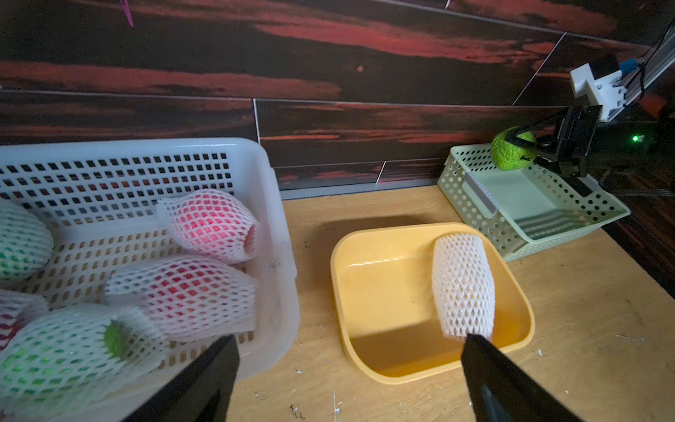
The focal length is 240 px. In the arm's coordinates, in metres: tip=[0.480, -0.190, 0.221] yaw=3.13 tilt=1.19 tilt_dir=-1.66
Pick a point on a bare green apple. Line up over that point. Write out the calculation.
Bare green apple: pixel (508, 154)
Where the gripper would land: (306, 401)
Error right in the picture ≈ 0.283 m
Error up in the picture ≈ 0.295 m
Picture right, in the arm's axes = (cos(yaw), sin(yaw)) = (cos(3.13), sin(3.13)) = (-1.000, 0.012)
Picture up, in the arm's axes = (-sin(yaw), cos(yaw)) = (-0.012, -1.000)
Move = error right × picture right + error up × picture up = 0.283 × (-1.000, 0.012) + 0.295 × (-0.012, -1.000) = (-0.287, -0.292) m
New position = tip + move = (0.480, -0.190) + (-0.287, -0.292) = (0.193, -0.482) m
Distance to move = √((-0.287)² + (-0.292)²) = 0.409 m
Already lined up (within 0.02 m)? 0.409 ≥ 0.02, so no
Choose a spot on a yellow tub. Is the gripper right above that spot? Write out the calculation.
Yellow tub: pixel (384, 285)
Where the gripper would land: (306, 401)
Error right in the picture ≈ 0.097 m
Error up in the picture ≈ 0.126 m
Picture right, in the arm's axes = (cos(yaw), sin(yaw)) = (cos(3.13), sin(3.13)) = (-1.000, 0.012)
Picture up, in the arm's axes = (-sin(yaw), cos(yaw)) = (-0.012, -1.000)
Move = error right × picture right + error up × picture up = 0.097 × (-1.000, 0.012) + 0.126 × (-0.012, -1.000) = (-0.099, -0.125) m
New position = tip + move = (0.480, -0.190) + (-0.099, -0.125) = (0.381, -0.315) m
Distance to move = √((-0.099)² + (-0.125)²) = 0.159 m
Lined up (within 0.02 m)? 0.159 ≥ 0.02, so no
